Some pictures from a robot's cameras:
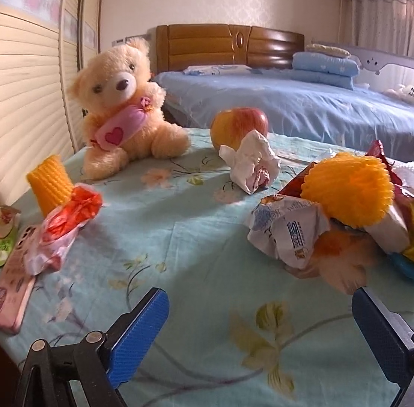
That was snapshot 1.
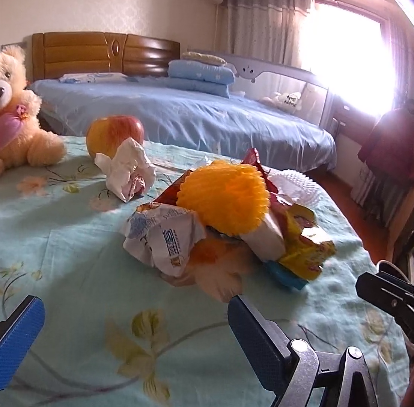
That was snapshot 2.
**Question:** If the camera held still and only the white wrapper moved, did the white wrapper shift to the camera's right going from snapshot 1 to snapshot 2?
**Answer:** No.

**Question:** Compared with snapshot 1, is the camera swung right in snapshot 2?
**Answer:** Yes.

